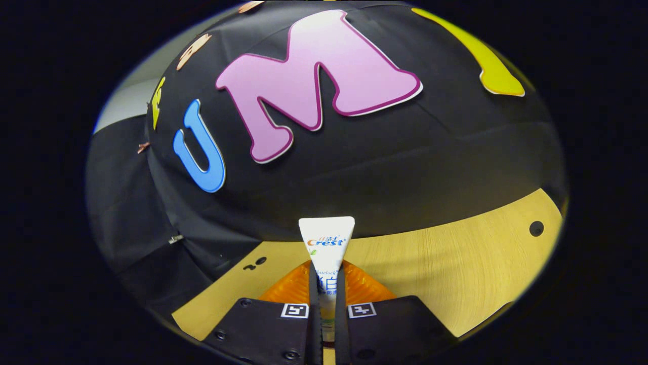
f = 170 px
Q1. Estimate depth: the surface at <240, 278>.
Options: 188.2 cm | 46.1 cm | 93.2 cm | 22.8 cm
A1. 46.1 cm

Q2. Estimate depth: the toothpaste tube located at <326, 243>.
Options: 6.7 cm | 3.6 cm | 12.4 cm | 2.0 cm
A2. 12.4 cm

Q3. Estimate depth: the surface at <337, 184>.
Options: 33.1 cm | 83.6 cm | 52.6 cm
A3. 33.1 cm

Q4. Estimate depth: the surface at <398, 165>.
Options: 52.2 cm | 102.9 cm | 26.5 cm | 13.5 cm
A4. 26.5 cm

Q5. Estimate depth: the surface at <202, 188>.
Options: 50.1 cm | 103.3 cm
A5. 50.1 cm

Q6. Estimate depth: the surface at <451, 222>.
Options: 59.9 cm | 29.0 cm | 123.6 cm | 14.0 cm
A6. 29.0 cm

